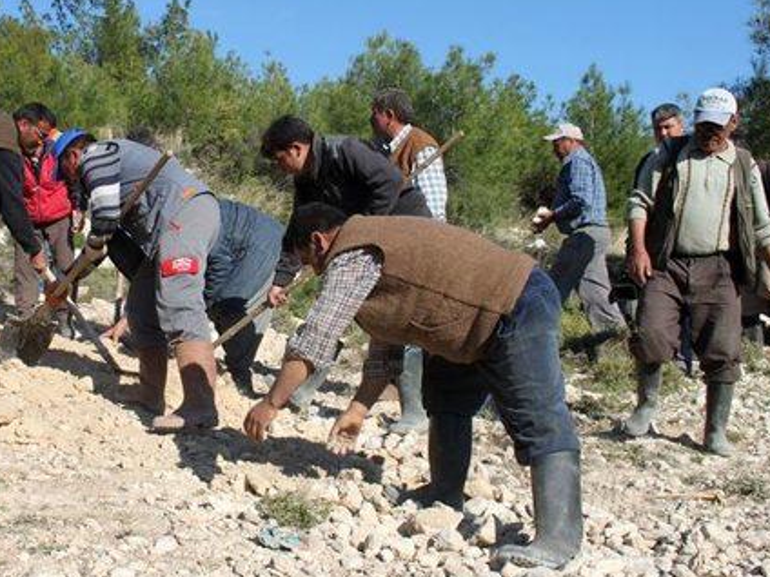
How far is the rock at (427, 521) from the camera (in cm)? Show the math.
Endpoints: (401, 526), (462, 518)
True size ≈ 21.9 cm
Size in the image = √((462 - 401)² + (526 - 518)²) = 62 px
Focal length ≈ 1100 px
Depth = focal length · true size / size in the image = 1100 · 21.9 / 62 = 388.5 cm
